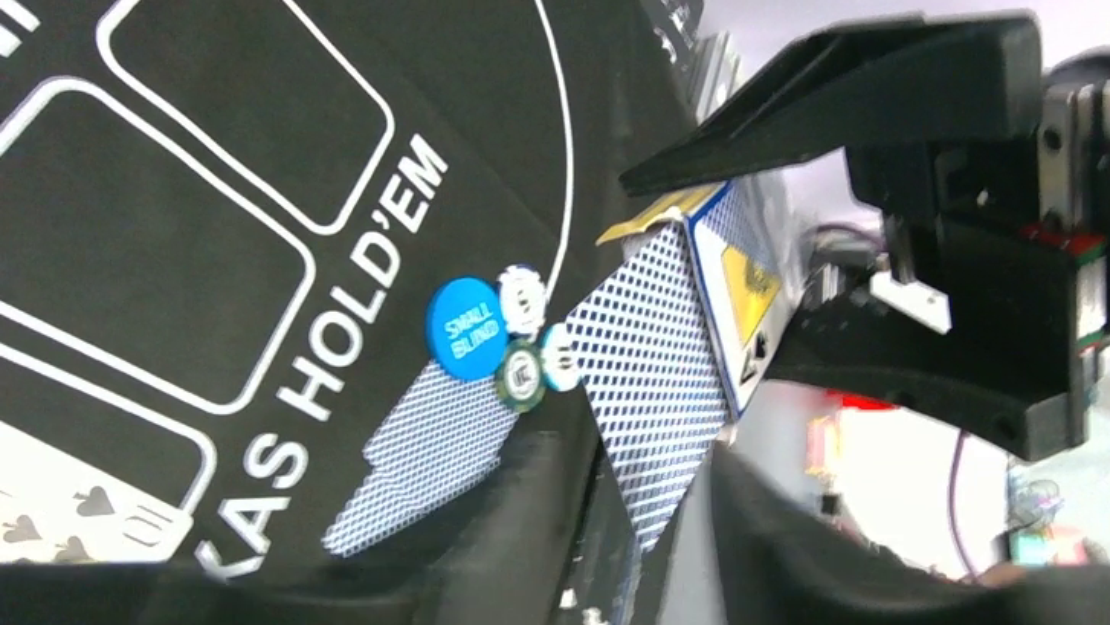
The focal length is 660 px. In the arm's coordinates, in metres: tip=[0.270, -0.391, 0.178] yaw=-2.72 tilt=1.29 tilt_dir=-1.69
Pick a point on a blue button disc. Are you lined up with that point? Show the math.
Blue button disc: at (464, 314)
Where the gripper would land if it went straight down: (619, 448)
Gap right in the image: about 0.102 m, ignoring height (the point only appears left of the landing spot because of the viewpoint)
Gap up in the image: about 0.059 m
Image right, in the arm's axes = (cos(yaw), sin(yaw)) = (cos(-2.72), sin(-2.72)) = (-0.912, -0.409)
Image up, in the arm's axes = (-sin(yaw), cos(yaw)) = (0.409, -0.912)
Move = gap right * image right + gap up * image up = 0.102 * (-0.912, -0.409) + 0.059 * (0.409, -0.912) = (-0.069, -0.096) m
Target = tip + move = (0.270, -0.391) + (-0.069, -0.096) = (0.201, -0.487) m
Length of the move = sqrt((-0.069)^2 + (-0.096)^2) = 0.118 m
Lined up (within 0.02 m)? 0.118 >= 0.02, so no
